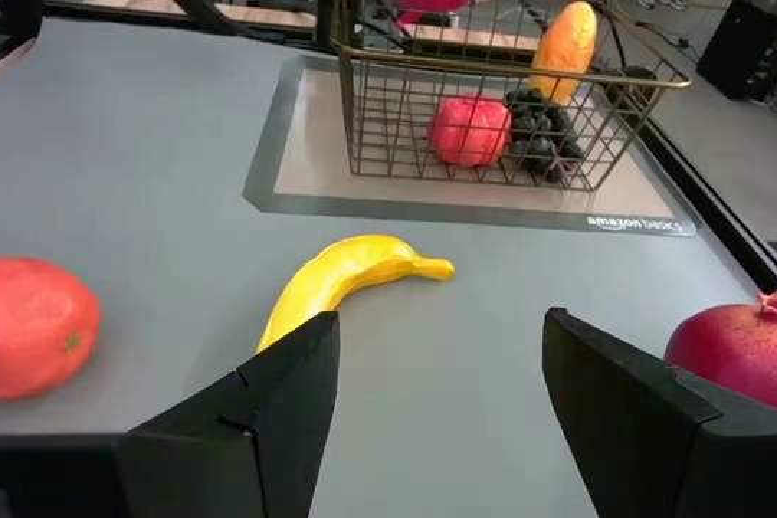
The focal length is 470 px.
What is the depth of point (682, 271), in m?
0.383
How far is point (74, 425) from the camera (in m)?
0.239
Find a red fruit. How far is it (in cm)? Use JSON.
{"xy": [469, 130], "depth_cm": 40.7}
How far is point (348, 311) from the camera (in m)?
0.313
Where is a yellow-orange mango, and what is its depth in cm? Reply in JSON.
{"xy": [566, 41], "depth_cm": 46.0}
